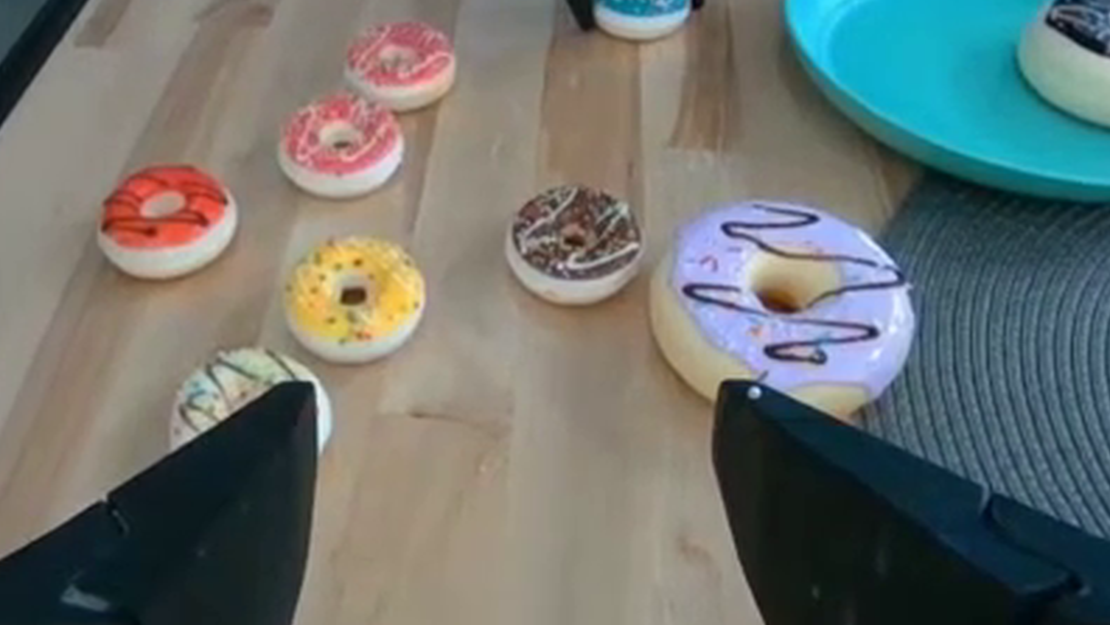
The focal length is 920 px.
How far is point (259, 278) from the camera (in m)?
0.33
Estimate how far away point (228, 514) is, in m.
0.07
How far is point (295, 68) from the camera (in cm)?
41.9
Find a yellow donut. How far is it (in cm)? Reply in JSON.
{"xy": [357, 278], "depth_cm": 31.4}
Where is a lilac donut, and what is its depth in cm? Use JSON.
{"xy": [780, 309], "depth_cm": 30.6}
